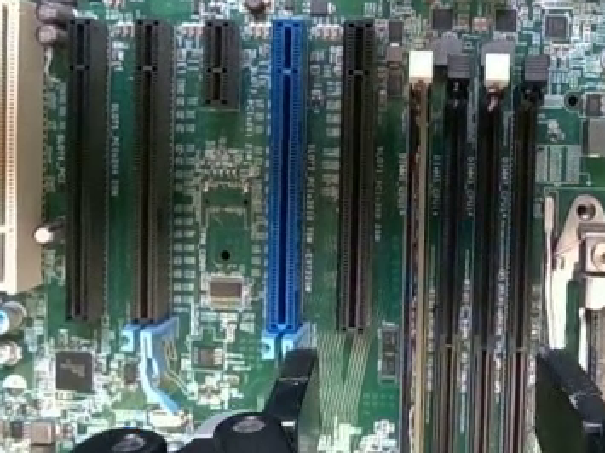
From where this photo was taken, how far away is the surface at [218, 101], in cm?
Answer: About 19.6 cm
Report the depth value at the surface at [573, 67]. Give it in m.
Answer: About 0.186 m
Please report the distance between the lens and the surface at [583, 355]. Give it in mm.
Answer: About 190 mm
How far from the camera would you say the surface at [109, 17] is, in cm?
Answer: About 20.6 cm
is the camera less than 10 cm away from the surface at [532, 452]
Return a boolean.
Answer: False
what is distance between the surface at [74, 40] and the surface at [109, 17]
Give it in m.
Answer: About 0.015 m
